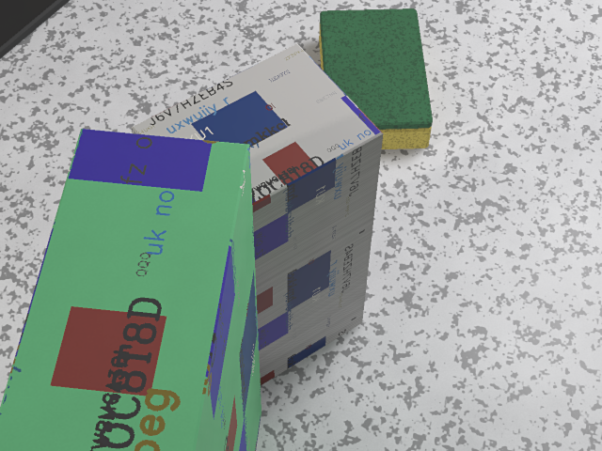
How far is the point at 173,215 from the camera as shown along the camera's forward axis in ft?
1.236

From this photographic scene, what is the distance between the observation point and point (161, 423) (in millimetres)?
334

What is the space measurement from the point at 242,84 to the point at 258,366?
0.134 m

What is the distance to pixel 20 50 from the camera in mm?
719

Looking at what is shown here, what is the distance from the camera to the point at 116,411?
0.336m

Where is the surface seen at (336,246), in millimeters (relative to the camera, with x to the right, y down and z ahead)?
(16, 10, 523)

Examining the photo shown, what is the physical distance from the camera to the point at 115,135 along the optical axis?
0.396 m

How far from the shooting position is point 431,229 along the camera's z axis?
2.109 ft

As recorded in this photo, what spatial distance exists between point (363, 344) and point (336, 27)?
0.211 metres

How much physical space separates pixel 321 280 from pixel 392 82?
180 mm

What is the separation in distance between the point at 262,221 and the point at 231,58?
274 mm

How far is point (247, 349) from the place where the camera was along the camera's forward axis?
46.6 centimetres

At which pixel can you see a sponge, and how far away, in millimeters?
[380,70], 677 millimeters

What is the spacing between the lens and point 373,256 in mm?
632

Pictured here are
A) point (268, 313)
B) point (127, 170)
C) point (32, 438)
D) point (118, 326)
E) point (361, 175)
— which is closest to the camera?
point (32, 438)

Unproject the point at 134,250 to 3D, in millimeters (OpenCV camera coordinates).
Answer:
(-55, 8, 369)

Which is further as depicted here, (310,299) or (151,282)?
(310,299)

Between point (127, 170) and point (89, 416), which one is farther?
point (127, 170)
